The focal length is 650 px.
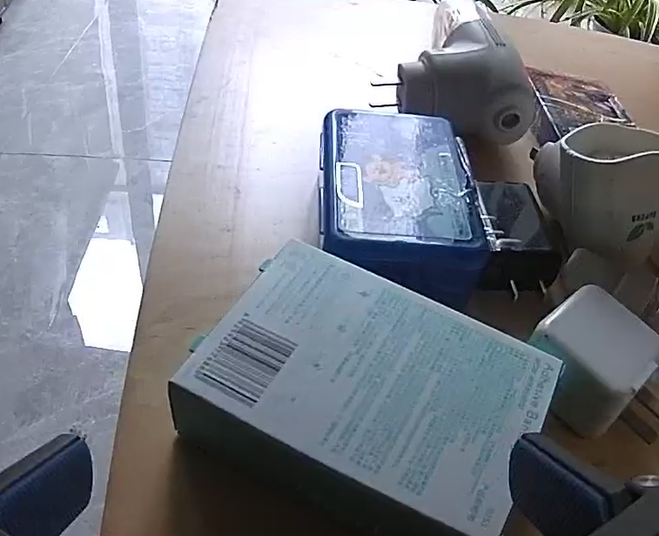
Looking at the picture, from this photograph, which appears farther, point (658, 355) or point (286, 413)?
point (658, 355)

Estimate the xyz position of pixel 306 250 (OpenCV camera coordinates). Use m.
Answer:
(-0.007, -0.006, 0.214)

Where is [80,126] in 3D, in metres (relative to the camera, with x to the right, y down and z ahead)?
(-0.387, -0.224, 0.951)

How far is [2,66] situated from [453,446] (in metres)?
1.184

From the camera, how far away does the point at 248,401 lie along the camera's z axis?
17.1 cm

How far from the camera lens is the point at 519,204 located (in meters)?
0.261

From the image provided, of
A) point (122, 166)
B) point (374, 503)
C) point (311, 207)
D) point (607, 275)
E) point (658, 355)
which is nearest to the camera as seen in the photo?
point (374, 503)

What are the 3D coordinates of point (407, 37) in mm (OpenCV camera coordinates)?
(53, -152, 411)

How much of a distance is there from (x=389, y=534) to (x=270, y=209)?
15.3cm

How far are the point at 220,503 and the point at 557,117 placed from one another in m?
0.258

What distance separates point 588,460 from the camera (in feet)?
0.666

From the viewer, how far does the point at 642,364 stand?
198 mm

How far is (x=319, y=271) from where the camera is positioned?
0.208 metres

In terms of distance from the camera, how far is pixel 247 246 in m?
0.259

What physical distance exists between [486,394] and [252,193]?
147mm

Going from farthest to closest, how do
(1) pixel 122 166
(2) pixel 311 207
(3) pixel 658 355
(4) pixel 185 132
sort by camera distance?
(1) pixel 122 166, (4) pixel 185 132, (2) pixel 311 207, (3) pixel 658 355

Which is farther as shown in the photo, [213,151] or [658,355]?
[213,151]

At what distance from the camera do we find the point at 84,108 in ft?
3.238

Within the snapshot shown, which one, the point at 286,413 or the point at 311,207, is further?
the point at 311,207

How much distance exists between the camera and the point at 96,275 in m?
0.739

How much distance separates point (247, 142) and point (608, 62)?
0.288 m

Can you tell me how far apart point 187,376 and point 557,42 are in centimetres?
39.0

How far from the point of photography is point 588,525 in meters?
0.100
